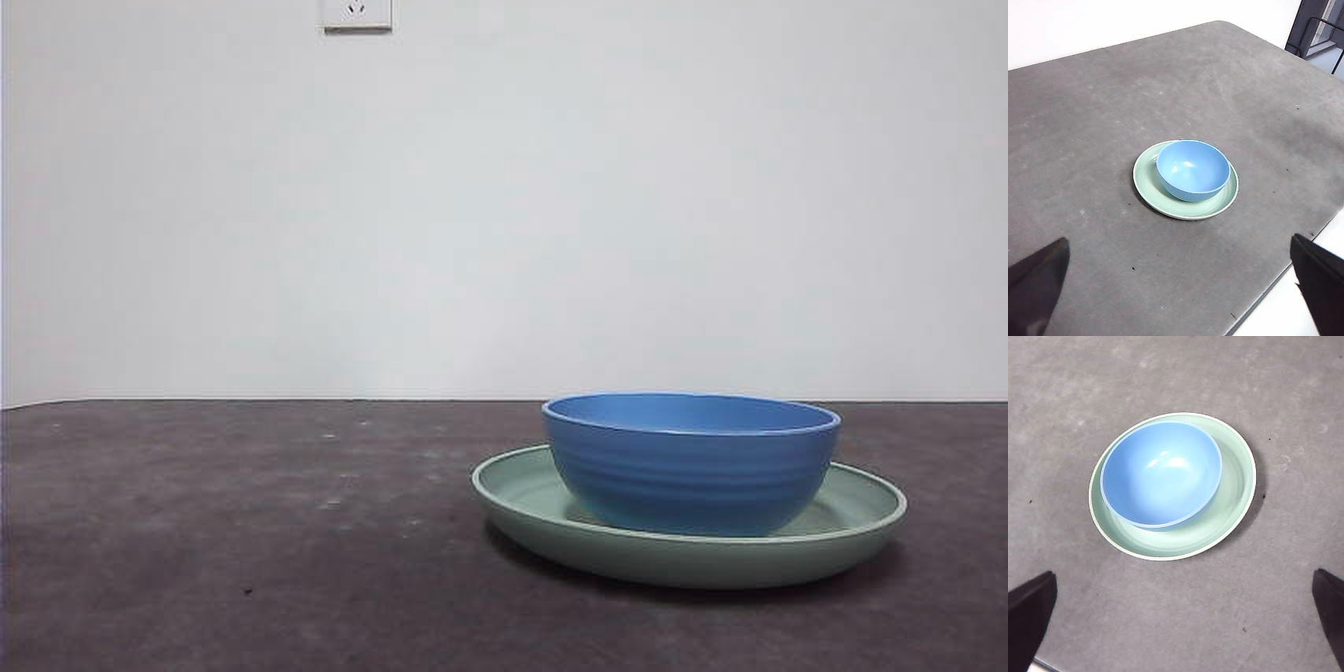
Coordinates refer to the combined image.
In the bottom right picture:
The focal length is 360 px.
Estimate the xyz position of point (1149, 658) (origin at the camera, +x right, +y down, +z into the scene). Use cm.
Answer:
(-2.6, 15.1, 35.6)

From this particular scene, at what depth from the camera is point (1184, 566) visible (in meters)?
0.392

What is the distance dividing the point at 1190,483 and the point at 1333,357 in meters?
0.269

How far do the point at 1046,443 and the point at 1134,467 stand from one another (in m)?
0.159

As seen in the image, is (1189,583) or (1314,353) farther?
(1314,353)

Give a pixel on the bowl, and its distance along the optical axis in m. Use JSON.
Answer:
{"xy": [1160, 473], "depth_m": 0.454}

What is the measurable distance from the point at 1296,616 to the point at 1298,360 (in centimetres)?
34.9

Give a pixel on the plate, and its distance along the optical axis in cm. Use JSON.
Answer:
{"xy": [1229, 509], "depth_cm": 41.3}

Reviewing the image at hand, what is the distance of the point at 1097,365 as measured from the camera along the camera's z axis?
1.897 feet

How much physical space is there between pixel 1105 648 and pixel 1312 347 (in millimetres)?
473

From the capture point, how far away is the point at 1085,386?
56.1cm

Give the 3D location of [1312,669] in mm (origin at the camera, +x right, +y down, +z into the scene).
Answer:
(122, 149, 322)

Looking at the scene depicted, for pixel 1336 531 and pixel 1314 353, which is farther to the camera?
pixel 1314 353

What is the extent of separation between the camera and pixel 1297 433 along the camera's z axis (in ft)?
1.446

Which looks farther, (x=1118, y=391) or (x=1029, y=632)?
(x=1118, y=391)

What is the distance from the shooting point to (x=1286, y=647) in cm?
33.5

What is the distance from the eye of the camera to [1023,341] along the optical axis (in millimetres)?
650

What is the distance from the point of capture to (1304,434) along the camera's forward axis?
1.438 feet

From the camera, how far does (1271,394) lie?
477 mm
